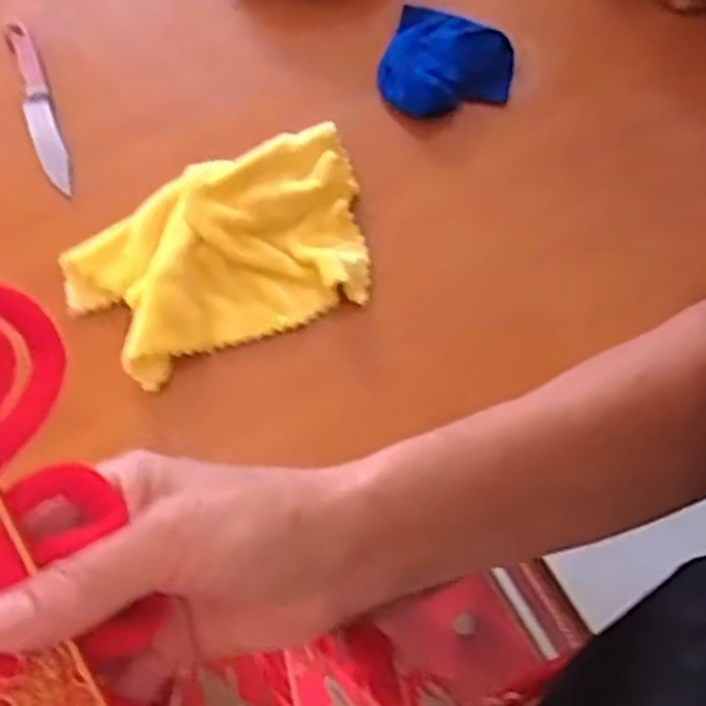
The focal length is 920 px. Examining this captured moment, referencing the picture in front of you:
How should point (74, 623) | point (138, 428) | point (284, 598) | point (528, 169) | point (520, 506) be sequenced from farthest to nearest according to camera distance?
point (528, 169) > point (138, 428) > point (520, 506) > point (284, 598) > point (74, 623)

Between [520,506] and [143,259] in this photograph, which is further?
[143,259]

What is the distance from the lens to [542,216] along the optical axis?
31.85 inches

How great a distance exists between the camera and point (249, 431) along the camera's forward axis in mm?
761

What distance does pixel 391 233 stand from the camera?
31.55 inches

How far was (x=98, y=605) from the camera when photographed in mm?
290

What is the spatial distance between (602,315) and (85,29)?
1.823ft

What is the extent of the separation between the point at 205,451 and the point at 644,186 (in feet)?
1.466

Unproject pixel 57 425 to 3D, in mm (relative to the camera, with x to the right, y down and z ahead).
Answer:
(-236, 58, 759)

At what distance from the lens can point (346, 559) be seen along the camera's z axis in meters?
0.318

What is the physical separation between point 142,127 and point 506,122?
1.088 ft

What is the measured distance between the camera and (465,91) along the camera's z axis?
2.750 ft

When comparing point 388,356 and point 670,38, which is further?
point 670,38

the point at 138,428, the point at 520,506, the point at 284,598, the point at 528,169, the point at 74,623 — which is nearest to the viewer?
the point at 74,623

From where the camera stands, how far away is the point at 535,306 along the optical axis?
786 millimetres

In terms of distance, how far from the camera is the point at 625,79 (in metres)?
0.862

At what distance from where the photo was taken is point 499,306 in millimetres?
786

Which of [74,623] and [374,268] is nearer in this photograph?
[74,623]

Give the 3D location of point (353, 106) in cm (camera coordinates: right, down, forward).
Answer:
(0.1, -22.1, 83.1)

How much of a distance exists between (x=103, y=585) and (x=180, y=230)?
1.701 feet

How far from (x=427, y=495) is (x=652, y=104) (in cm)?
64.5

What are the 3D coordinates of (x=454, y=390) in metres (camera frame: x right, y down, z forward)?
(0.086, 0.032, 0.773)

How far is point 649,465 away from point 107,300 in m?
0.520
